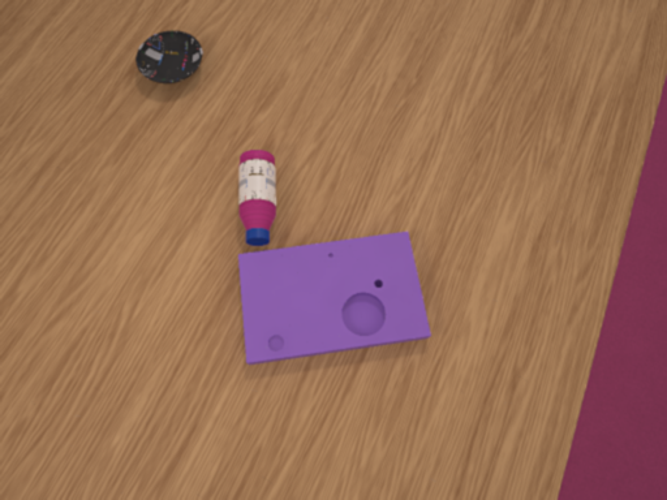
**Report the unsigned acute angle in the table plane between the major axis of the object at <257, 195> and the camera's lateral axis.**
86 deg

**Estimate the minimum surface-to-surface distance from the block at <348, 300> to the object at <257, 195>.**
11 mm

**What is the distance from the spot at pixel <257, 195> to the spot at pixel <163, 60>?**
302 mm

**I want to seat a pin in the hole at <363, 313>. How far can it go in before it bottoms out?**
11 mm

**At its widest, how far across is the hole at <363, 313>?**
52 mm

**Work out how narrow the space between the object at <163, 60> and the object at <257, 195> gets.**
163 mm

